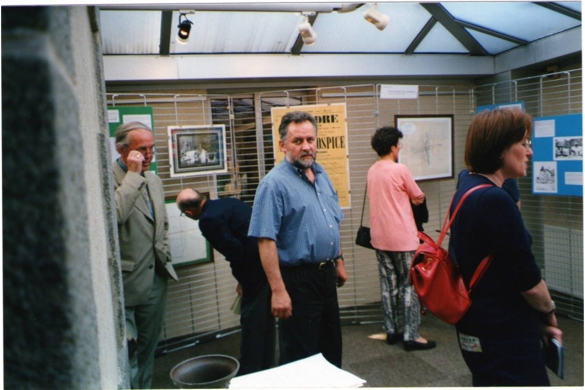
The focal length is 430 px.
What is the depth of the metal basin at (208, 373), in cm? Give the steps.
Edges: (170, 370), (238, 370)
Physical size ~ 38.0 cm
Apparent size = 238 - 170 = 68 px
Distance from the camera = focal length * physical size / apparent size = 430 * 38.0 / 68 = 240.3 cm
